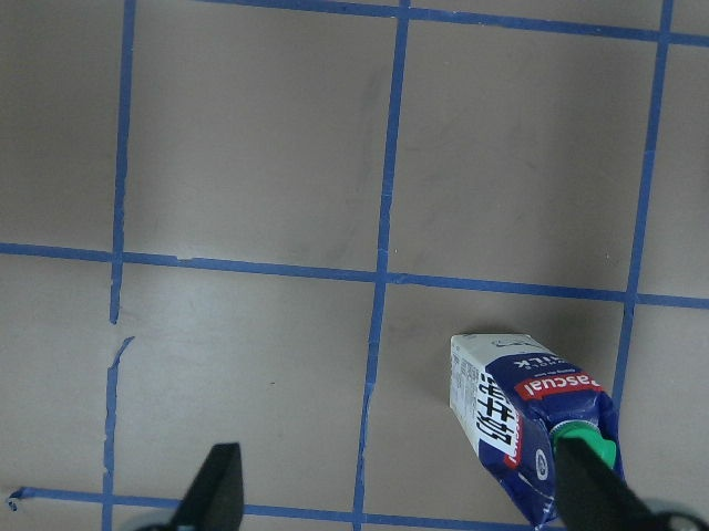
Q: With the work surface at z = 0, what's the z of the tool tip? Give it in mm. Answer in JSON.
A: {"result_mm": 325}
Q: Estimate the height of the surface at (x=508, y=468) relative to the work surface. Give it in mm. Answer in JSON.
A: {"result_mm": 148}
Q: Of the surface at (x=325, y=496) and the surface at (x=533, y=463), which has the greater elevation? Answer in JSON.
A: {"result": "surface at (x=533, y=463)"}
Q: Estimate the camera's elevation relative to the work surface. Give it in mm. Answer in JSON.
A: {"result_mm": 478}
